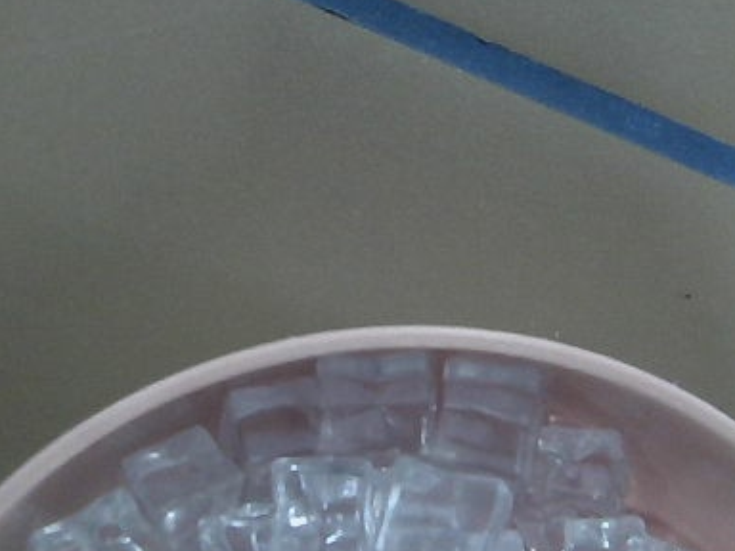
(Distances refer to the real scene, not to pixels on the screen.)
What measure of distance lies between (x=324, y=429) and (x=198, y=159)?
0.089 m

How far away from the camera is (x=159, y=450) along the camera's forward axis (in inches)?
8.03

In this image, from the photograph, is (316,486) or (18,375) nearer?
(316,486)

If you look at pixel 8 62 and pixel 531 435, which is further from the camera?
pixel 8 62

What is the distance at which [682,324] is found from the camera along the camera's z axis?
0.837 ft

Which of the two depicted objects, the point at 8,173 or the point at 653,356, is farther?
the point at 653,356

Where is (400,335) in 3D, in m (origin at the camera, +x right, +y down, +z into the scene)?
(0.006, 0.010, 0.148)

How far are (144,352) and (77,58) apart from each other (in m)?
0.081

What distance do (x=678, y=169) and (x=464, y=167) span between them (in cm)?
6.0

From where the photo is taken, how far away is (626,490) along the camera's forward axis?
20.6cm

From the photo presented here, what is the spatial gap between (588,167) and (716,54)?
0.154 ft

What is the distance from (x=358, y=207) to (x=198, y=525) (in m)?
0.094

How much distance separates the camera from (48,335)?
23.9cm

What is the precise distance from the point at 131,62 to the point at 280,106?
0.041m

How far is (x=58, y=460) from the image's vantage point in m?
0.146

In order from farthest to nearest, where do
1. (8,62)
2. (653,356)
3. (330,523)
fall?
1. (653,356)
2. (8,62)
3. (330,523)

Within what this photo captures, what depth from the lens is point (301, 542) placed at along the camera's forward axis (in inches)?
7.39

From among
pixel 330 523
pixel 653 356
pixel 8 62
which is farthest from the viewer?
pixel 653 356

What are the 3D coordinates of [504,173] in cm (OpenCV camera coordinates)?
(3.8, -2.8, 24.6)

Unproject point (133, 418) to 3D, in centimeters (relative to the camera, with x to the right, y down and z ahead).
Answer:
(-3.9, 2.4, 14.6)

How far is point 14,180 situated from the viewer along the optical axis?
0.769ft

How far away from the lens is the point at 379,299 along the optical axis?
9.72 inches

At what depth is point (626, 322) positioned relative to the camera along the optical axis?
254mm
